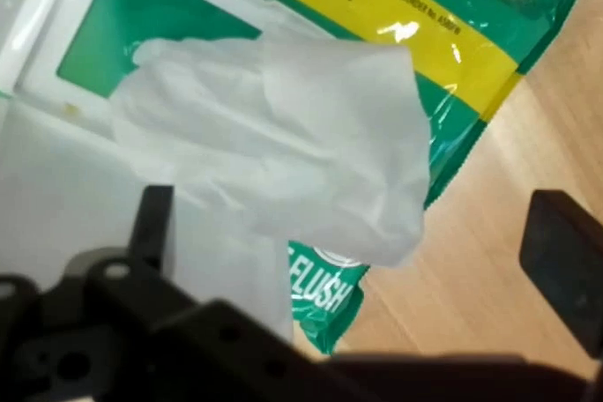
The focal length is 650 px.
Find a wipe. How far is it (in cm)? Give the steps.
Pixel: (279, 122)
Edge pixels: (113, 113), (426, 161)
Apparent size = √((426 - 113)² + (161 - 113)²) = 317 px
Actual size ≈ 8.7 cm
Depth = focal length · actual size / apparent size = 650 · 8.7 / 317 = 17.8 cm
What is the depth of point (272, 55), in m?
0.176
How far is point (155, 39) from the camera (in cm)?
19.4
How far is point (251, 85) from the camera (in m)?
0.174
